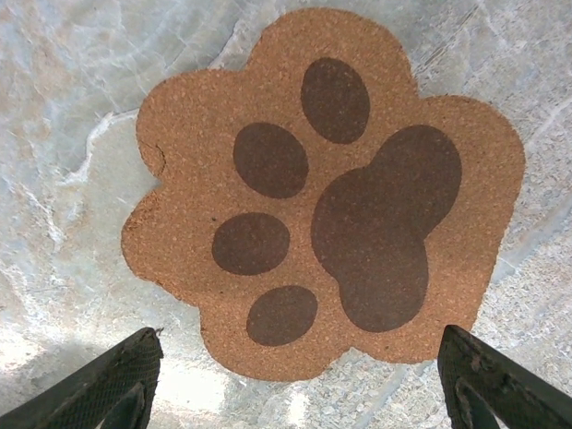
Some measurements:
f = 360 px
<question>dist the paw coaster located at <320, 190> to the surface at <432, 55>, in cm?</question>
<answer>5.4 centimeters</answer>
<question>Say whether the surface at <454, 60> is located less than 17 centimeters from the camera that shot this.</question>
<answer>yes</answer>
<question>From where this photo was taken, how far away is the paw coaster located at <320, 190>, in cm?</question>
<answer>11.1 centimeters</answer>
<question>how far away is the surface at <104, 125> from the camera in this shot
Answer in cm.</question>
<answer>11.0 centimeters</answer>
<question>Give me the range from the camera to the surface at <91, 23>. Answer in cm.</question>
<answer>10.4 centimeters</answer>
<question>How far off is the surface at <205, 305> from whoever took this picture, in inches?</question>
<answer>4.7 inches</answer>
